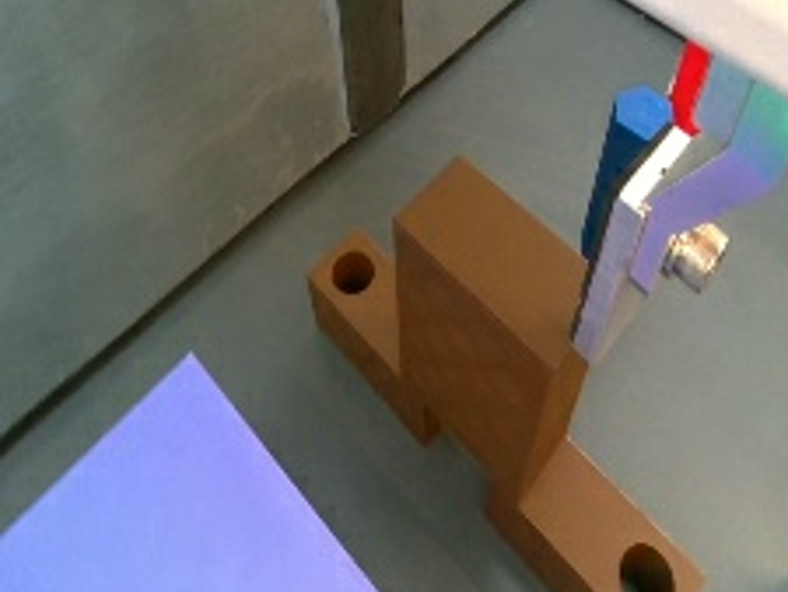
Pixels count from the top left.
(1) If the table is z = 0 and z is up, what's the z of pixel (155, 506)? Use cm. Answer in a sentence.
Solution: Its height is 5.4 cm.
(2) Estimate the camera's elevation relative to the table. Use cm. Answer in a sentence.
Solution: It's 21.9 cm up.
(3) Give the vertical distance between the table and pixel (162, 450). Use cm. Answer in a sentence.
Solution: Its height is 5.4 cm.
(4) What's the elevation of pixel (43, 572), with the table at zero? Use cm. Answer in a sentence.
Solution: It's 5.4 cm up.
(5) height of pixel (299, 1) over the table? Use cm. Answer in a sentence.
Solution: Its height is 5.5 cm.
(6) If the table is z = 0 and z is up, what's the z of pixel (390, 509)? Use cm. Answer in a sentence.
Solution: It's 0.0 cm up.
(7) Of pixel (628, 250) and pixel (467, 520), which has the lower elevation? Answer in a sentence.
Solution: It's pixel (467, 520).
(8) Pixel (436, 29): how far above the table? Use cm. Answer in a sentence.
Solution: It's 1.8 cm up.
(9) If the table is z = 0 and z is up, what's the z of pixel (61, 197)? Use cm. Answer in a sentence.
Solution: It's 4.8 cm up.
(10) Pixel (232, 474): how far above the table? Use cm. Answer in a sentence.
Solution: Its height is 5.4 cm.
